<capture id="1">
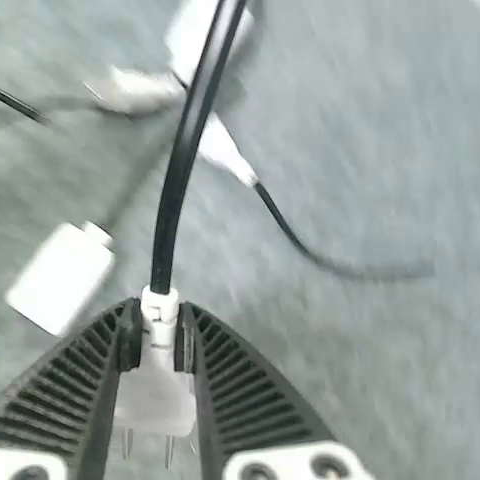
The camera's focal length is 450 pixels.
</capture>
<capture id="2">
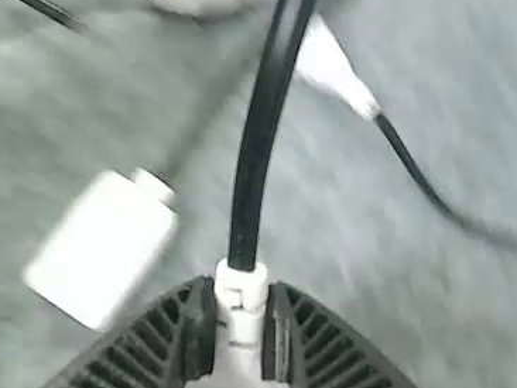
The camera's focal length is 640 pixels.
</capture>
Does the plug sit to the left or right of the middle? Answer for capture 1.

left

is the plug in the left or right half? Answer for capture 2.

left

